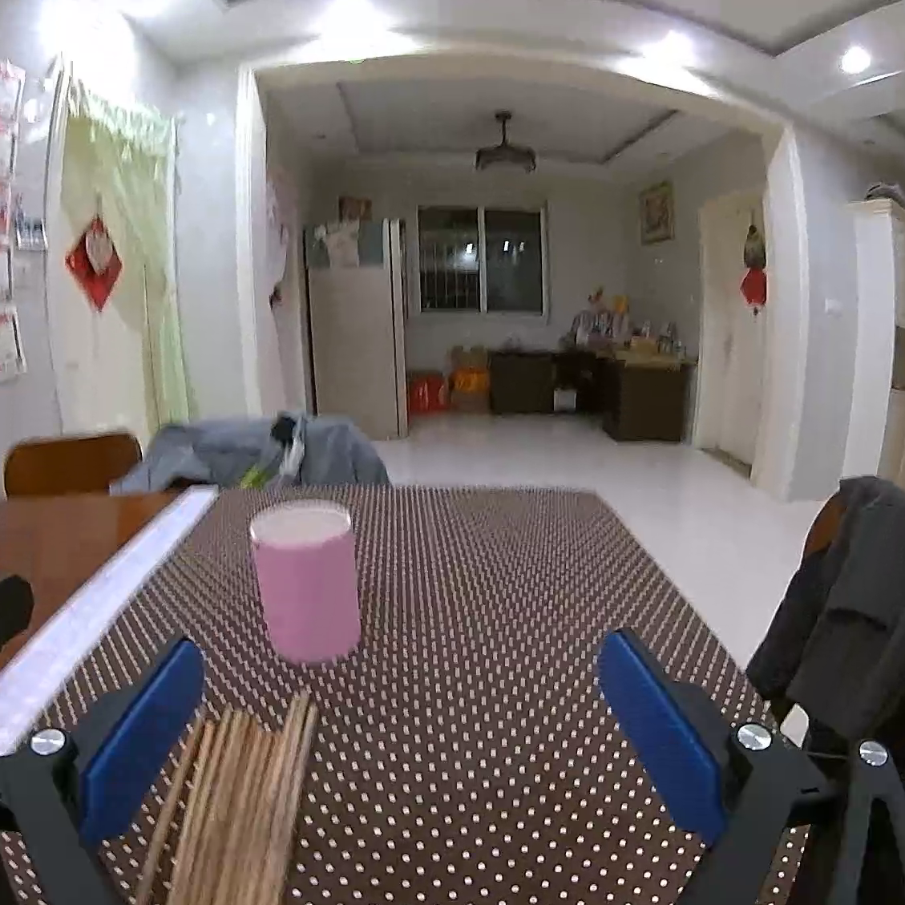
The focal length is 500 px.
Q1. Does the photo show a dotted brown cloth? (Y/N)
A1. Y

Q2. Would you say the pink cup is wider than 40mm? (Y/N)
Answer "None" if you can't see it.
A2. Y

